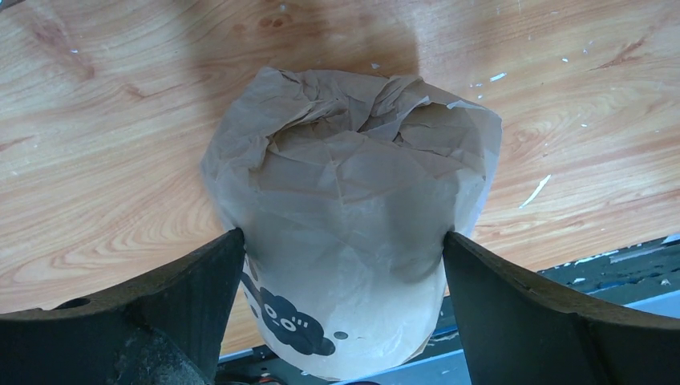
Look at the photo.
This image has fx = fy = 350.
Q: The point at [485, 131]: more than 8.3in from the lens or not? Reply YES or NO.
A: NO
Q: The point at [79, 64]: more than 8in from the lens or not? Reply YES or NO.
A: NO
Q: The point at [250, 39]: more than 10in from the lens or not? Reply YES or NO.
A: NO
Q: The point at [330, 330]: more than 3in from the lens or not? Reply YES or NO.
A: YES
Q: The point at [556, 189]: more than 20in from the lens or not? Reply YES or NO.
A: NO
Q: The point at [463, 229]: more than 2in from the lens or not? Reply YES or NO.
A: YES
